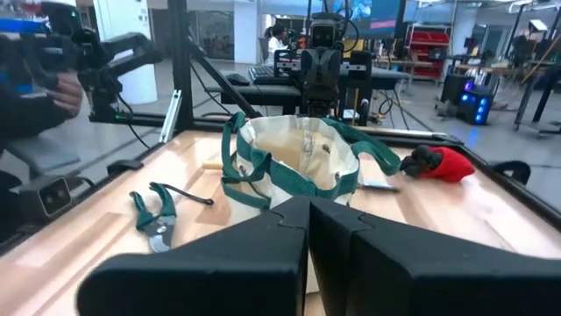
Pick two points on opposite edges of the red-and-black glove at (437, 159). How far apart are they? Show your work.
Actual span ≈ 6.2 cm
Edges: (436, 177), (439, 147)
Span in the image = √((439 − 436)² + (177 − 147)²) = 30 px
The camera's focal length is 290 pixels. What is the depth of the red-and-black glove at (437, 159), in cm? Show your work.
Distance from the camera = focal length × actual span ÷ span in the image = 290 × 6.2 ÷ 30 = 59.9 cm
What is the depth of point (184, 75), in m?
0.726
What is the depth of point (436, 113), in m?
4.448
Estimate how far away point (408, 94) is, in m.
5.058
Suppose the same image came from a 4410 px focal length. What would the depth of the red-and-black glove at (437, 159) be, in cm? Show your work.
Distance from the camera = focal length × actual span ÷ span in the image = 4410 × 6.2 ÷ 30 = 911.4 cm
